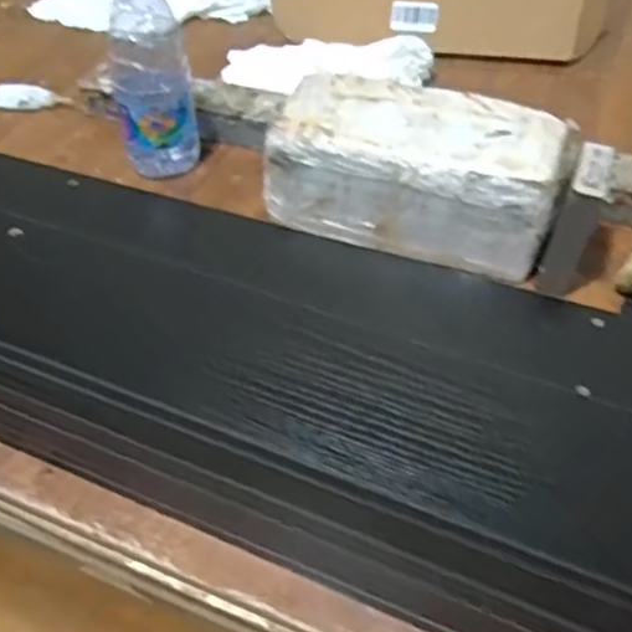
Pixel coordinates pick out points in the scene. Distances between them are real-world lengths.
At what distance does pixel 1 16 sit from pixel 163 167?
0.465 m

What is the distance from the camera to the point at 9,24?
1.004 metres

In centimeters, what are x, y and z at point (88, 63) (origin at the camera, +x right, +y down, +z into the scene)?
(-27.0, -29.9, 89.1)

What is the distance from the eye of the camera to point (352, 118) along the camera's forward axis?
2.030ft

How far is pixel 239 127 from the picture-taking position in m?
0.773

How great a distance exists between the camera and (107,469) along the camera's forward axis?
0.497 m

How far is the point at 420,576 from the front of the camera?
1.460ft

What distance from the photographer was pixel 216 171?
2.502 ft

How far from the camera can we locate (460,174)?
0.590 metres

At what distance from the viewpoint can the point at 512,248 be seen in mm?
610

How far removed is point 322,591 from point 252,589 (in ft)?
0.135

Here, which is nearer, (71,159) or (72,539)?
(72,539)

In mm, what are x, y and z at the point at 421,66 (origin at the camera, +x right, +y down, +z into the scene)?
(114, -273, 846)

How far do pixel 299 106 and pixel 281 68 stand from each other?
222 millimetres

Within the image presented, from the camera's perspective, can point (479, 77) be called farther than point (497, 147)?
Yes

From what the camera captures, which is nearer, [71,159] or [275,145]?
[275,145]

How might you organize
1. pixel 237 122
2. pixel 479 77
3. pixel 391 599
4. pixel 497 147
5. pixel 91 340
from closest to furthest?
1. pixel 391 599
2. pixel 91 340
3. pixel 497 147
4. pixel 237 122
5. pixel 479 77

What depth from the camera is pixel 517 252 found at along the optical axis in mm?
612

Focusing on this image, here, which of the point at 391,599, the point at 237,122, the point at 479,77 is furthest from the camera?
the point at 479,77

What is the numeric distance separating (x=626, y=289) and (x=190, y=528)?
389 mm

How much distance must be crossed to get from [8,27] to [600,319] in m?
0.848

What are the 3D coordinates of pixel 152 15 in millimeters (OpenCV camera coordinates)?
(-143, -261, 655)

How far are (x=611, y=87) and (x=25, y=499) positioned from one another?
28.81 inches
